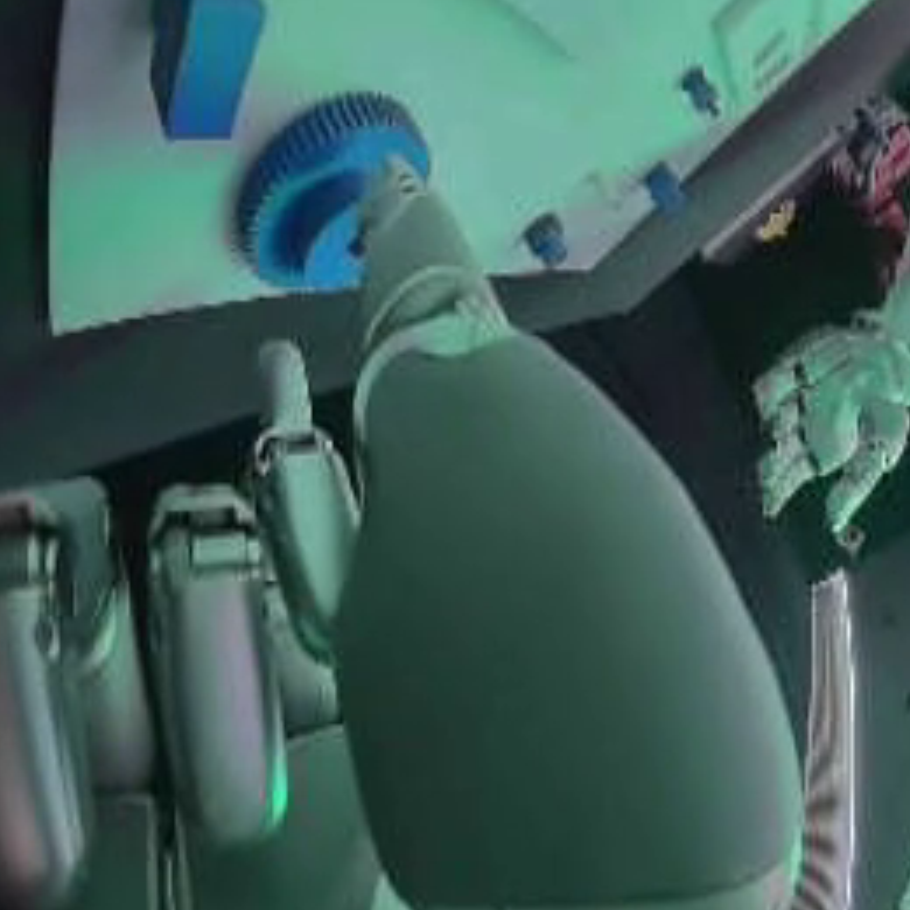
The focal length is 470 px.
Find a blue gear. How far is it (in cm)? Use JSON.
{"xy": [295, 215], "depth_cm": 12.3}
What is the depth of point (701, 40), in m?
0.160
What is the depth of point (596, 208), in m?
0.276
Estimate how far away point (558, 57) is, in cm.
13.9
